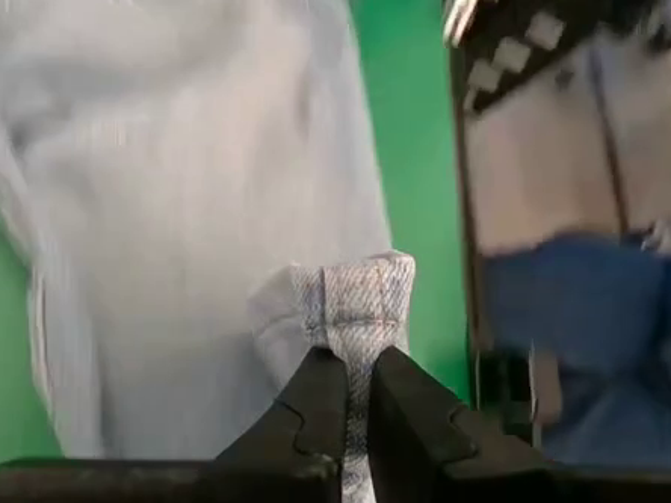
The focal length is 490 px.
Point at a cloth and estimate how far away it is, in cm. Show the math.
Pixel: (173, 159)
Edges: (18, 245), (379, 182)
Apparent size = sqrt((379 - 18)**2 + (245 - 182)**2) = 366 px
Actual size ~ 23.6 cm
Depth = focal length * actual size / apparent size = 490 * 23.6 / 366 = 31.6 cm
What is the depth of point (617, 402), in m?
0.541
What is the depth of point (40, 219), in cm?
24.8
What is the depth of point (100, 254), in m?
0.257
